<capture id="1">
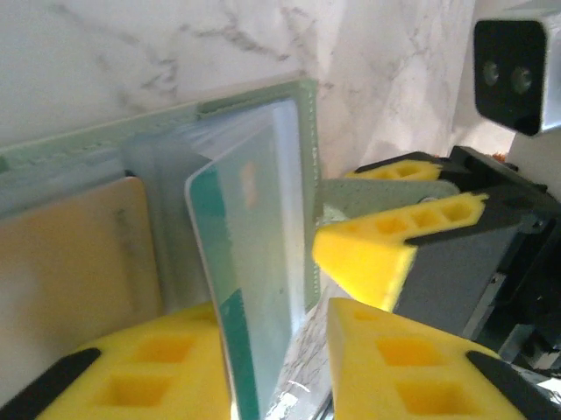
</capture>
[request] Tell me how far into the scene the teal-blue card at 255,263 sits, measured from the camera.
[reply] 10.0 cm.
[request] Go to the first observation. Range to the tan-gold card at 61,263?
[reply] 6.5 cm.
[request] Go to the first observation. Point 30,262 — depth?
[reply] 6.1 cm.
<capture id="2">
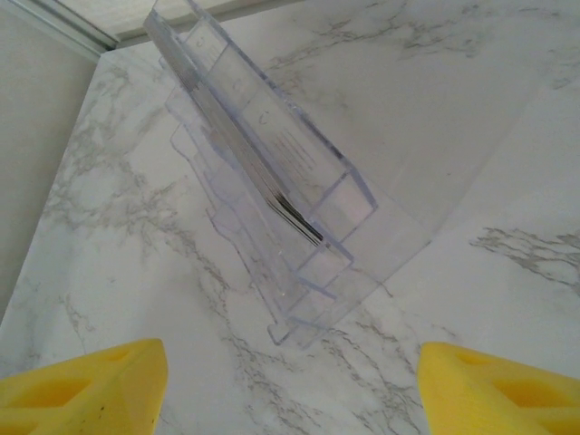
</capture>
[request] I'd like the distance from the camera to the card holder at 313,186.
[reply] 24.1 cm.
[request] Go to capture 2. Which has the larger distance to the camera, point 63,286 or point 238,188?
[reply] Point 63,286.
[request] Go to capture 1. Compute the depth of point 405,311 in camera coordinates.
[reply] 12.5 cm.
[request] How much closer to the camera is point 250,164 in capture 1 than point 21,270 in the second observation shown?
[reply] 39.7 cm.
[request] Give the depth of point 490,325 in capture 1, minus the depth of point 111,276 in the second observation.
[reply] -21.5 cm.
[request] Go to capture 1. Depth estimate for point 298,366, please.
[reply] 18.5 cm.
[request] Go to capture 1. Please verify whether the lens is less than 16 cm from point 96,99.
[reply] Yes.
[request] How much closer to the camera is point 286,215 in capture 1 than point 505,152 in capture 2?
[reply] 5.3 cm.
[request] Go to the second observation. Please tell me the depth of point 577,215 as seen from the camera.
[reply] 15.2 cm.
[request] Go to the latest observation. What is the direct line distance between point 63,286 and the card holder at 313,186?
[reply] 33.9 cm.
